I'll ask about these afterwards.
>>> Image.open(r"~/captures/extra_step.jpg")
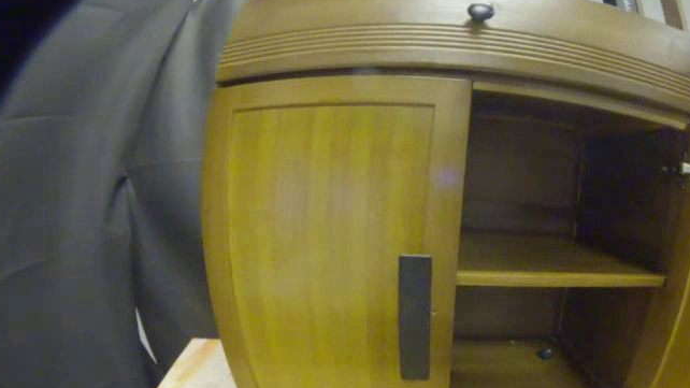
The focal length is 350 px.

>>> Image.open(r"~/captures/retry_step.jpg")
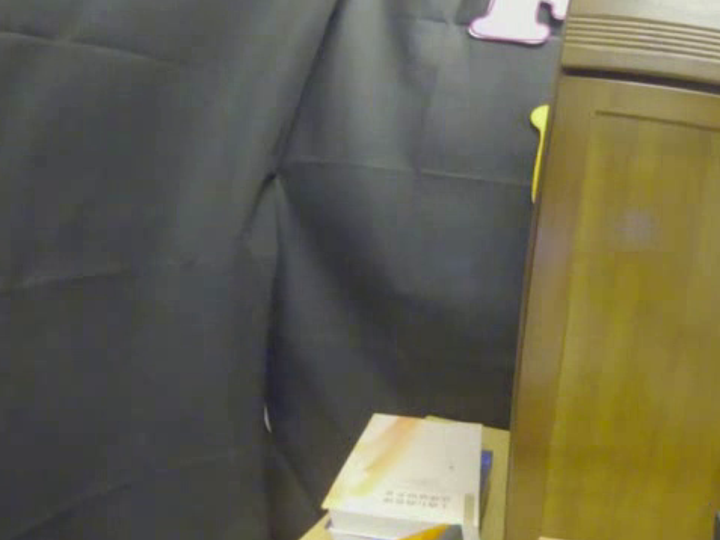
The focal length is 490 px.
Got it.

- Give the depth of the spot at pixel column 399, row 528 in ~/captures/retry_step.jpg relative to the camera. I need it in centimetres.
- 20.1 cm.
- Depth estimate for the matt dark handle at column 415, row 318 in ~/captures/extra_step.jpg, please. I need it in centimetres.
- The camera is 14.2 cm from the matt dark handle at column 415, row 318 in ~/captures/extra_step.jpg.
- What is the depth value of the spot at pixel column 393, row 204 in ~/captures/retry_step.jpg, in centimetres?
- The depth is 47.8 cm.
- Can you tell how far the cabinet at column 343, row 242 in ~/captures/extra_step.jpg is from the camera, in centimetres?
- It's roughly 16.1 cm from the lens.
